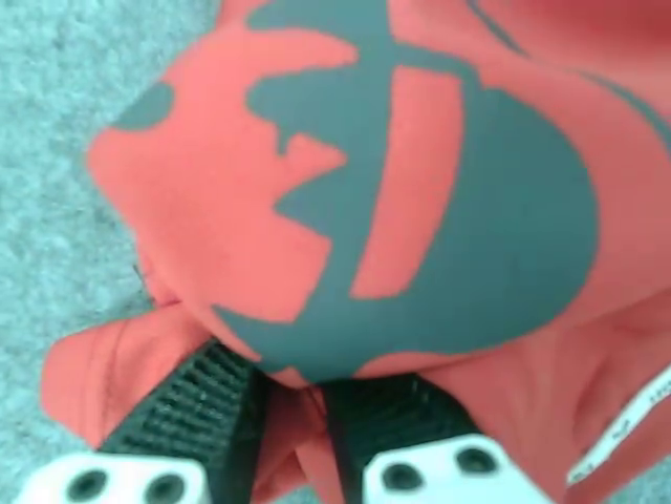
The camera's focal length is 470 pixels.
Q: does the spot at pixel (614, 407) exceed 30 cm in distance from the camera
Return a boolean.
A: false
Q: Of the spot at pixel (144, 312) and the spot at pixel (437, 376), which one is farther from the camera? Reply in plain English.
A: It would be the spot at pixel (144, 312).
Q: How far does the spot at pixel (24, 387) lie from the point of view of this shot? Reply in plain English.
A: Estimated at 12.2 cm.
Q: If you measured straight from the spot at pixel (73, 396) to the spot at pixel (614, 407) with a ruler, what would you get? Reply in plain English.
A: 13.3 cm
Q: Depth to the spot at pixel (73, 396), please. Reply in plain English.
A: The depth is 11.0 cm.
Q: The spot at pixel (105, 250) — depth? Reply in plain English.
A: Close to 11.9 cm.
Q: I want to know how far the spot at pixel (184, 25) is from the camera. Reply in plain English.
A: 11.4 cm or so.
